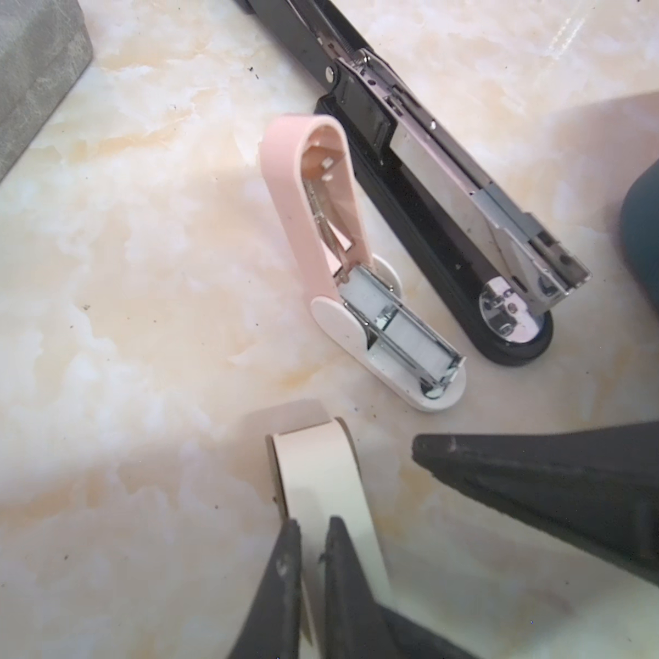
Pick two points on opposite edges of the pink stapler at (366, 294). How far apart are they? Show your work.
Real size ≈ 10.7 cm
Edges: (273, 121), (428, 410)
Size in pixels = √((428 - 273)² + (410 - 121)²) = 328 px
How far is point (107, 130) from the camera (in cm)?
17.7
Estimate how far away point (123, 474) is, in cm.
13.1
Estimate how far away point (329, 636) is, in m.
0.073
